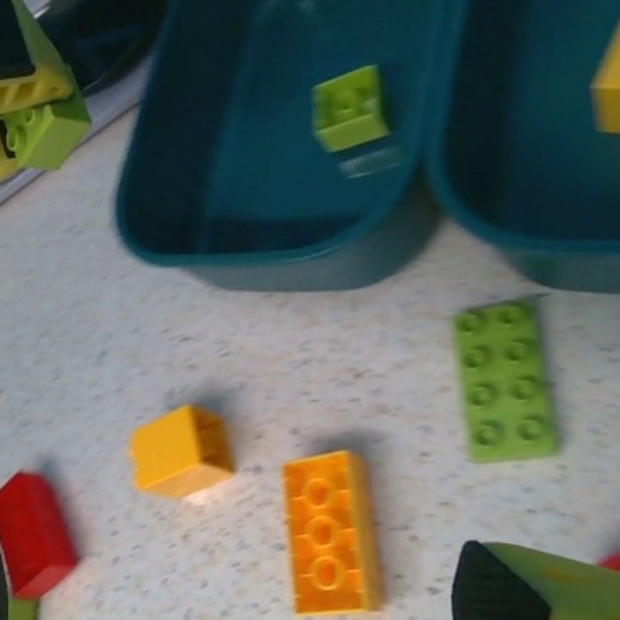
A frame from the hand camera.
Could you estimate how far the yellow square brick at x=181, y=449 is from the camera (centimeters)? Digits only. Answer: 30.3
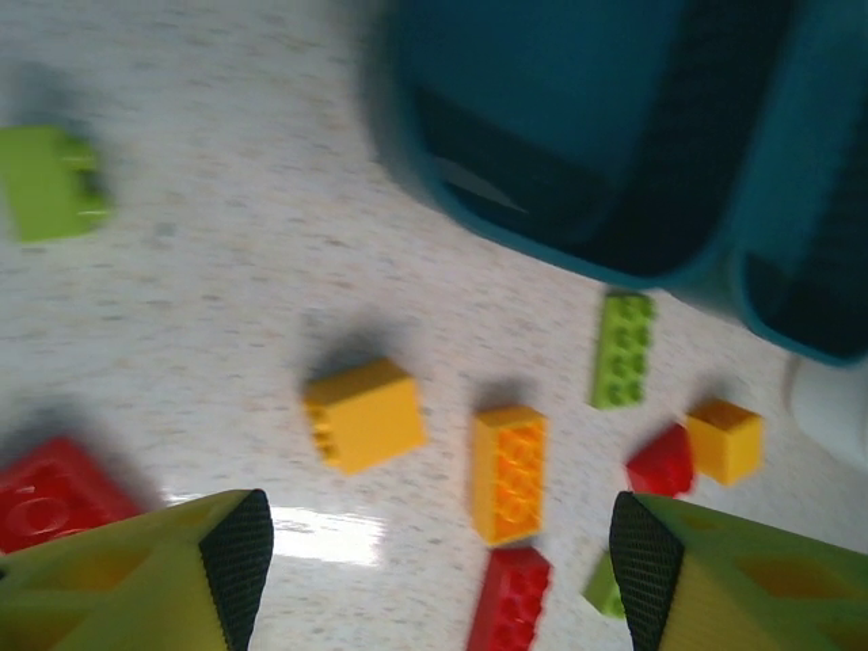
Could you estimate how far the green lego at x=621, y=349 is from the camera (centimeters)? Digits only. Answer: 28.7
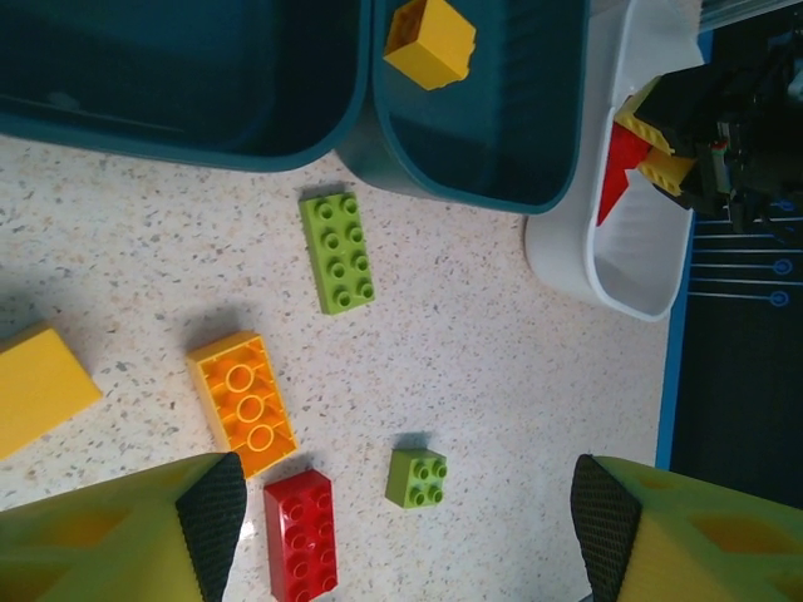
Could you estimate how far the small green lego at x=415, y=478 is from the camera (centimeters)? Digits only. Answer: 30.4
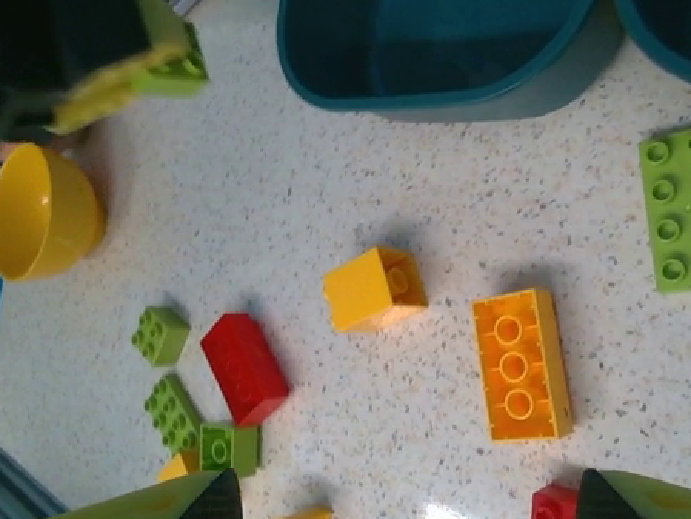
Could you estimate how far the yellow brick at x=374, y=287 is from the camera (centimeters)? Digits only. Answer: 29.5
